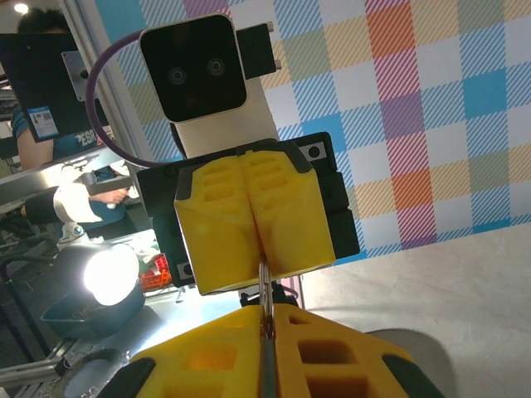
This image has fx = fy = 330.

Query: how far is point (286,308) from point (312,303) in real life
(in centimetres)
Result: about 62 centimetres
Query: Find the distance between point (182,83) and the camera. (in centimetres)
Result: about 15 centimetres
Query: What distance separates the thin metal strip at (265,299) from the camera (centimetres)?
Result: about 9 centimetres
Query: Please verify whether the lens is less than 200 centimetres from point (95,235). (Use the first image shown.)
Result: yes
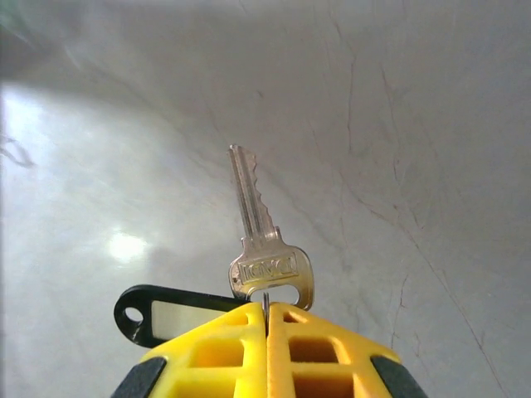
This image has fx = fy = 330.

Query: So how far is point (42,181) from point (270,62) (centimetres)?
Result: about 16 centimetres
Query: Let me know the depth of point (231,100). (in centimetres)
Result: about 20 centimetres
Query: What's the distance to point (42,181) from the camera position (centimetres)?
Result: about 20 centimetres
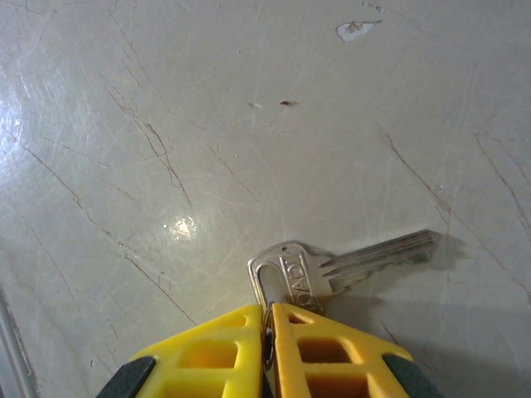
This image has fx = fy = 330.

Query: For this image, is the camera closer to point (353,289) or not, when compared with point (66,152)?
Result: yes
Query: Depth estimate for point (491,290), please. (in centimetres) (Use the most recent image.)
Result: about 8 centimetres
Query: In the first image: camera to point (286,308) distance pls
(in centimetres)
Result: about 9 centimetres
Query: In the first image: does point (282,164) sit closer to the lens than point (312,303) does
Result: yes
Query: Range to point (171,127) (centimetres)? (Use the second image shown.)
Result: about 20 centimetres
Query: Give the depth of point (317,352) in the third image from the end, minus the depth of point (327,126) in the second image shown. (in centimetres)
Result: -11 centimetres
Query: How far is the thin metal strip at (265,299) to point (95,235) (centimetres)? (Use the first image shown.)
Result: about 145 centimetres
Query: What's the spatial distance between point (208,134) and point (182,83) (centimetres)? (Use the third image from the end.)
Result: about 3 centimetres
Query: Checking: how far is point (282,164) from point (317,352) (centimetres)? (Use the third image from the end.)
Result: about 7 centimetres
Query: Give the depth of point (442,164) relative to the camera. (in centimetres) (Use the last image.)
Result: about 9 centimetres
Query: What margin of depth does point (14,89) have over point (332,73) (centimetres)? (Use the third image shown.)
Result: about 4 centimetres
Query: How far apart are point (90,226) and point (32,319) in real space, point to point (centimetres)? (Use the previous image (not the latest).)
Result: about 6 centimetres
